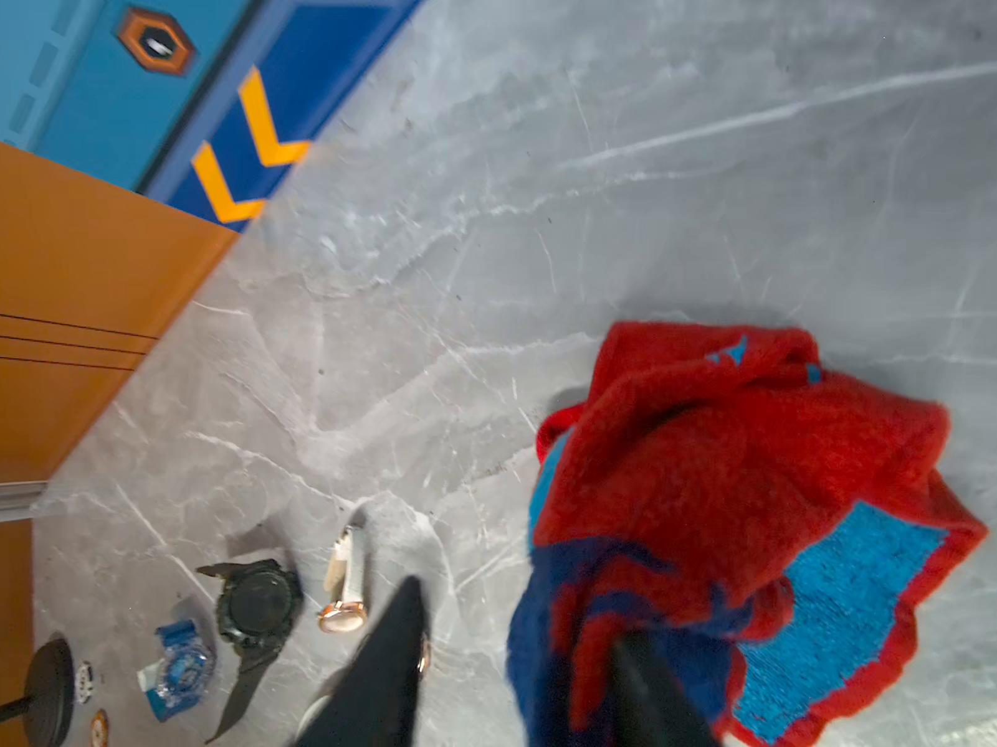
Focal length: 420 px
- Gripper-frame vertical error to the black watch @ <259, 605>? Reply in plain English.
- The up/down move of the end effector in its own frame that lines it up with the black watch @ <259, 605> is 18.9 cm down.
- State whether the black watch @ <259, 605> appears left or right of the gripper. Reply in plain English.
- In this image, the black watch @ <259, 605> sits on the gripper's left.
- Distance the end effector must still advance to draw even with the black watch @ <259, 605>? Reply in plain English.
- Along the gripper's pointing direction, the black watch @ <259, 605> lies ahead of the fingertips by 13.2 cm.
